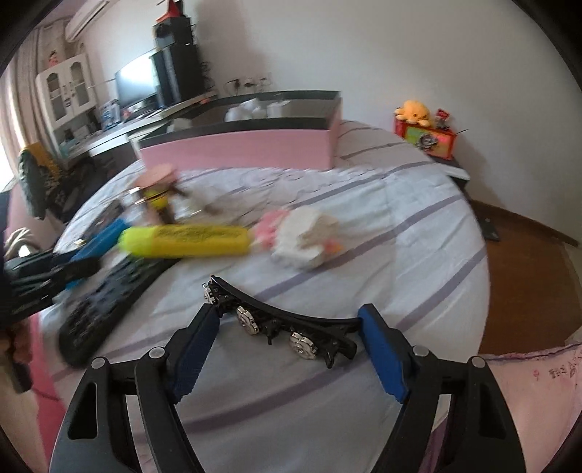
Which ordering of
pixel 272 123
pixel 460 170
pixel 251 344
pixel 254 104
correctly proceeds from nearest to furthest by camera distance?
1. pixel 251 344
2. pixel 272 123
3. pixel 254 104
4. pixel 460 170

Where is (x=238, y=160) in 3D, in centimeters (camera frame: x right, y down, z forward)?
(-5.6, -10.4, 24.4)

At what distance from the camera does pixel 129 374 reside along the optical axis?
59mm

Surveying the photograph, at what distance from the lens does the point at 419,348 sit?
0.069 metres

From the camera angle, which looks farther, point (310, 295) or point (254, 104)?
point (254, 104)

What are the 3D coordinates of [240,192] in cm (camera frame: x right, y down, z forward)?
(-4.5, -5.6, 21.1)

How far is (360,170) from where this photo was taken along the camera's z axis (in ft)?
0.724

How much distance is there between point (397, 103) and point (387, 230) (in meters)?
1.261

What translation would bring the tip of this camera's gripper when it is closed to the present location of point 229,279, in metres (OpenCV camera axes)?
(-0.038, -0.017, 0.011)

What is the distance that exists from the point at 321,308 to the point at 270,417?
2.51 inches

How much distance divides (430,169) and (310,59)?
1.164 metres

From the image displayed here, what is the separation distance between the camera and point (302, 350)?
9.7 centimetres

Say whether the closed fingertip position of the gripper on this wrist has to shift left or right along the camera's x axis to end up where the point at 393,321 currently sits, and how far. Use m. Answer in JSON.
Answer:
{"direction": "right", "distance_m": 0.057}

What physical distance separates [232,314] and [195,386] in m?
0.047

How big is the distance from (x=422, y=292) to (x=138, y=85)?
185.6 cm

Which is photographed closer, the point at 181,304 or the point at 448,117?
the point at 181,304

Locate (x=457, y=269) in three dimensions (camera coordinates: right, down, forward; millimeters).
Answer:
(119, 14, 123)

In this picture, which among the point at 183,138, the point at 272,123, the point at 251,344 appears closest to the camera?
the point at 251,344

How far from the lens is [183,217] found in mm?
192

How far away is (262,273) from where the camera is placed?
141mm

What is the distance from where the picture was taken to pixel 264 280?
0.136m

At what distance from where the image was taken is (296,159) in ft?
0.745

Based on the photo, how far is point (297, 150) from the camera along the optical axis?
0.219 metres

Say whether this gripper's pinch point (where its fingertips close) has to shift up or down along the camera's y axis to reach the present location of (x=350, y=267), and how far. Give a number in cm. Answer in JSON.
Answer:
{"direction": "up", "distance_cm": 2.5}

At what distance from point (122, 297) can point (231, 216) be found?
0.364ft

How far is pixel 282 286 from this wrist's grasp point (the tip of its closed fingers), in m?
0.015

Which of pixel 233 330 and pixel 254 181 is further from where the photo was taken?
pixel 254 181
